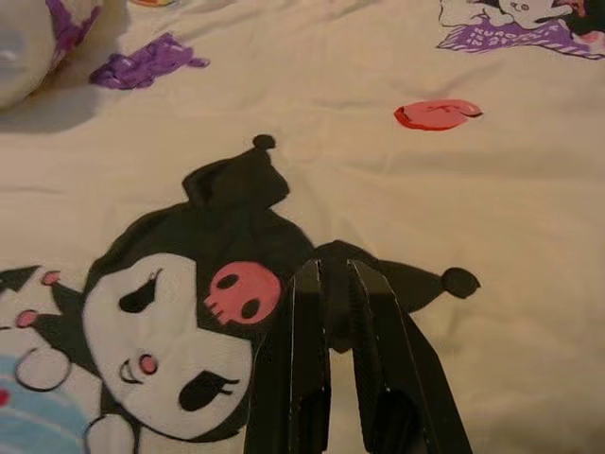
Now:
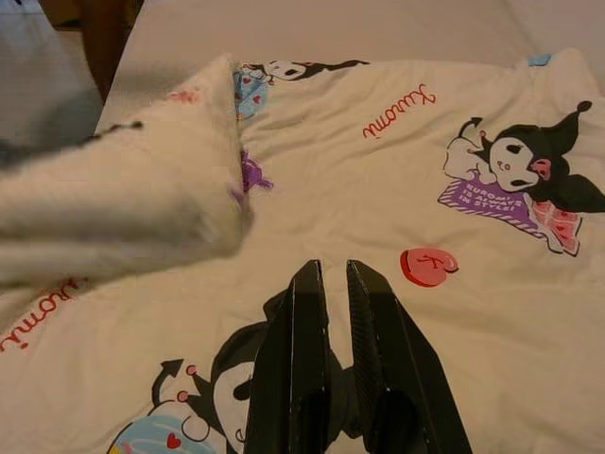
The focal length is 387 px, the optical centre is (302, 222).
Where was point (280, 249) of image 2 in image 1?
[216, 121]
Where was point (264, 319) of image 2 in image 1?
[183, 200]
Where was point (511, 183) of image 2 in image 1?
[535, 21]
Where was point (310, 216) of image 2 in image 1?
[260, 85]
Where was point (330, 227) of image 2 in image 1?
[289, 93]
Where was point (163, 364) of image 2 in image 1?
[2, 275]
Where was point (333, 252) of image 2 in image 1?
[295, 119]
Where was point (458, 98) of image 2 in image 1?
out of view
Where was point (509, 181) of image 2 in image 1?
[530, 20]
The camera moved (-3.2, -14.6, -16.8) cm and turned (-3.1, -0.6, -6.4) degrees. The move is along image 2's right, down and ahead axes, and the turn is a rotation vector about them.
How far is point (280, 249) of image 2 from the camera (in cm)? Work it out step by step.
Same point in image 1: (216, 121)
Lens distortion: small
Without the rotation = (216, 121) rotated by (3.1, 0.6, 6.4) degrees = (232, 90)
Parallax in y = 90 - 249 = -159 px
Pixels from centre = 90 - 222 = -132 px
Depth = (focal length × move down - pixels from centre × move ahead) / parallax = (387 × (-14.6) - (-132) × (-16.8)) / (-159) = (-5650.2 - 2217.6) / (-159) = -7867.8 / (-159) = 49.5 cm
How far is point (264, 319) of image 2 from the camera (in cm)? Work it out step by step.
Same point in image 1: (183, 200)
Lens distortion: small
Without the rotation = (183, 200) rotated by (3.1, 0.6, 6.4) degrees = (191, 166)
Parallax in y = 166 - 319 = -153 px
Pixels from centre = 166 - 222 = -56 px
Depth = (focal length × move down - pixels from centre × move ahead) / parallax = (387 × (-14.6) - (-56) × (-16.8)) / (-153) = (-5650.2 - 940.8) / (-153) = -6591 / (-153) = 43.1 cm
